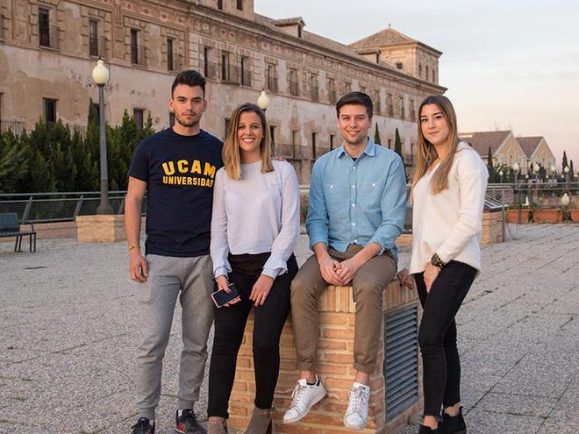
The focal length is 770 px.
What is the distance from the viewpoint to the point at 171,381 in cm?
545

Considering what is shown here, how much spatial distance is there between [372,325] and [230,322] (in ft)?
2.51

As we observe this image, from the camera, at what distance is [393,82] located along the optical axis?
6429 cm

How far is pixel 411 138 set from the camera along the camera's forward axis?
68.3m

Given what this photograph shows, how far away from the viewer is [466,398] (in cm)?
493

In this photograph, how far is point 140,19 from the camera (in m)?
36.7

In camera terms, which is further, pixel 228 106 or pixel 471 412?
pixel 228 106

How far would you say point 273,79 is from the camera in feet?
156

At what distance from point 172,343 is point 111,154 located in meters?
20.9

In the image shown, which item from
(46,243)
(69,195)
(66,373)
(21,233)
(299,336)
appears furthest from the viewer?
(69,195)

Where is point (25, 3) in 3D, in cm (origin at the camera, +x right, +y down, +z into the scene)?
(-1060, -854, 3073)

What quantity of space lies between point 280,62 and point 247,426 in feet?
148

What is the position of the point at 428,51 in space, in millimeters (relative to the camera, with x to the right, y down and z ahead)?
(13107, -15636, 73001)

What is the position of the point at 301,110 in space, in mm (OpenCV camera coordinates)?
(780, -7009, 50960)

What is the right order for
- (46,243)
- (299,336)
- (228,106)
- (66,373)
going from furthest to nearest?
1. (228,106)
2. (46,243)
3. (66,373)
4. (299,336)

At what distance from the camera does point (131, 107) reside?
35.8 metres

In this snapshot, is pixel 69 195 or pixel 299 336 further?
pixel 69 195

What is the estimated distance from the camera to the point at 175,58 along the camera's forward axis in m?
39.0

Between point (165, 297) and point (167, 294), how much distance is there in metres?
0.02

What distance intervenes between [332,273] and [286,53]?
4592 cm

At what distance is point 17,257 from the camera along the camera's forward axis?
15341 millimetres

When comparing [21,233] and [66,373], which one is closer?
[66,373]

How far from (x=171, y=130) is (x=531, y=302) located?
5.75m
